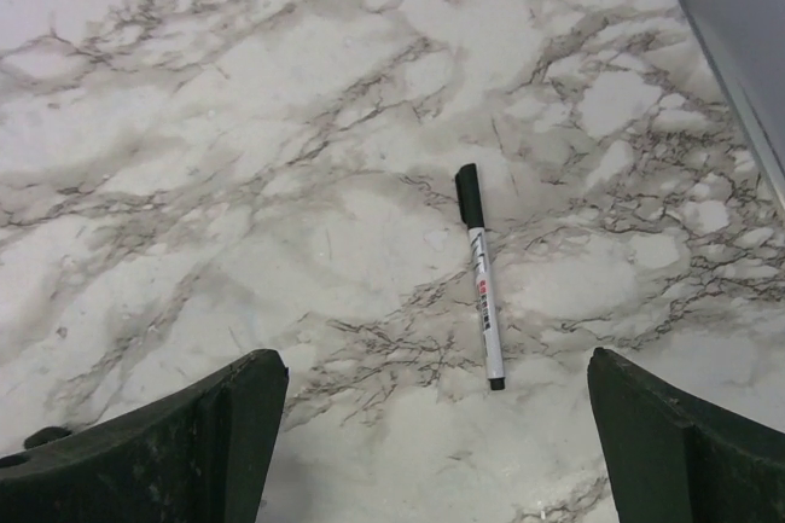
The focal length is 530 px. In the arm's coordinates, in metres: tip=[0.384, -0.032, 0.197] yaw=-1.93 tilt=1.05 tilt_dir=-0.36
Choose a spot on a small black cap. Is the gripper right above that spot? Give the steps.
Small black cap: pixel (466, 180)
Where the gripper would land: (447, 375)
Offset right in the image ≈ 0.013 m
Offset up in the image ≈ 0.120 m
Image right, in the arm's axes = (cos(yaw), sin(yaw)) = (cos(-1.93), sin(-1.93)) = (-0.352, -0.936)
Image up, in the arm's axes = (-sin(yaw), cos(yaw)) = (0.936, -0.352)
Move = offset right × image right + offset up × image up = 0.013 × (-0.352, -0.936) + 0.120 × (0.936, -0.352) = (0.108, -0.054) m
New position = tip + move = (0.384, -0.032) + (0.108, -0.054) = (0.492, -0.086) m
Distance to move = √(0.108² + (-0.054)²) = 0.121 m
Lined up (within 0.02 m)? 0.121 ≥ 0.02, so no
